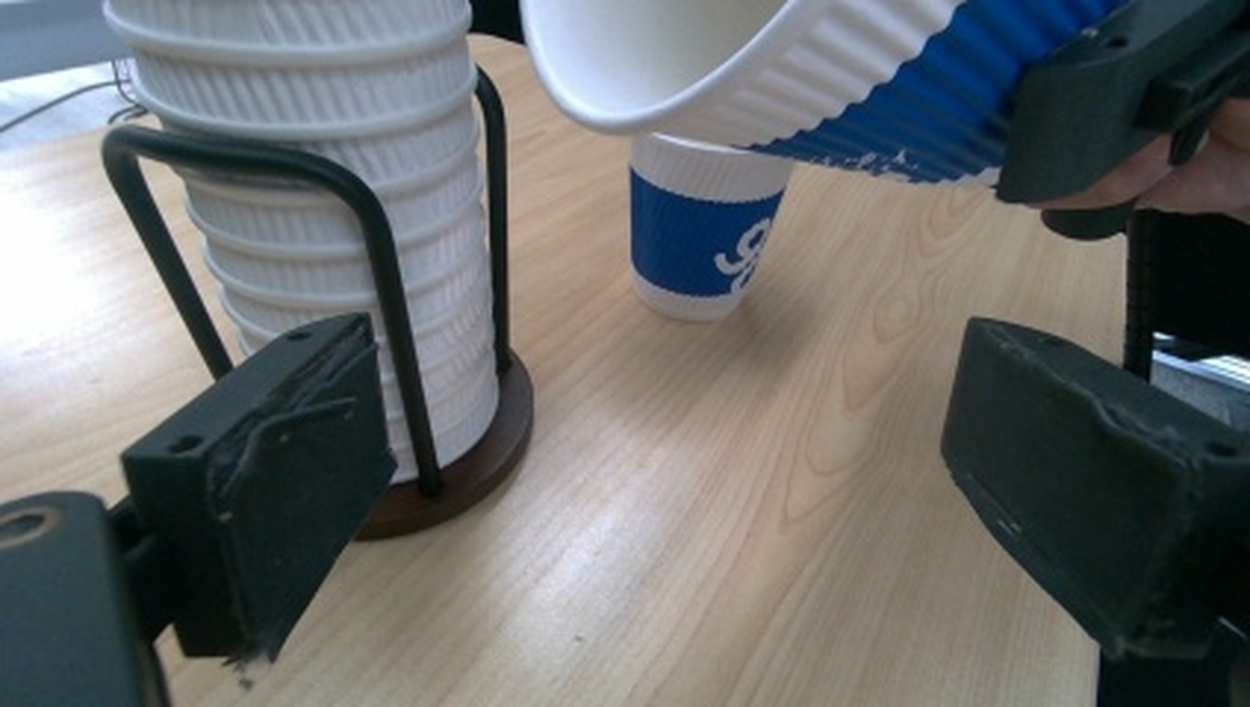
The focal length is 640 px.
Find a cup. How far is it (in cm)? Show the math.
Location: (706, 187)
Endpoints: (632, 218), (762, 244)
Size in the image = sqrt((762 - 632)^2 + (244 - 218)^2) = 133 px
Physical size: about 5.9 cm
Depth = focal length * physical size / size in the image = 640 * 5.9 / 133 = 28.4 cm
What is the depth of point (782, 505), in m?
0.24
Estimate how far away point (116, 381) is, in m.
0.25
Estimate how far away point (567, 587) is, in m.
0.20
